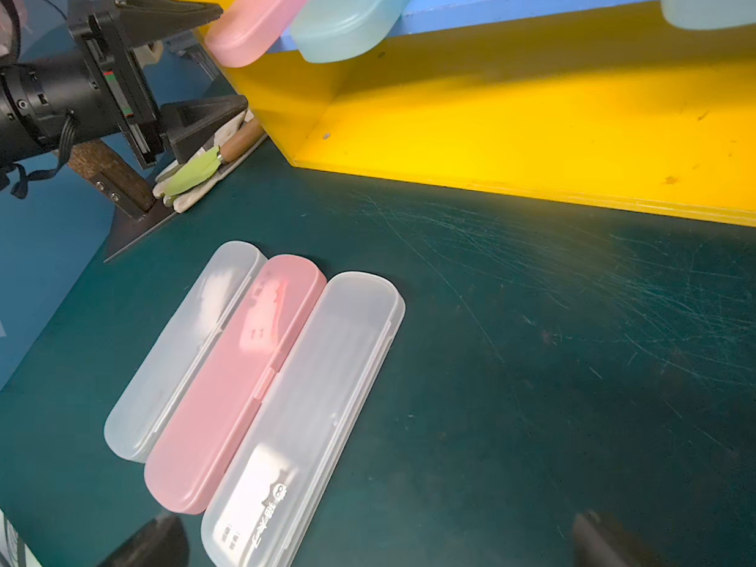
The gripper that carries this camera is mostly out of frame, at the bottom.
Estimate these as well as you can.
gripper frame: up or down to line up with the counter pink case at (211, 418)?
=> Down.
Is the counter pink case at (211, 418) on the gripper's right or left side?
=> Left.
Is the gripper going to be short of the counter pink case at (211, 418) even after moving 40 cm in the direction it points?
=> No.
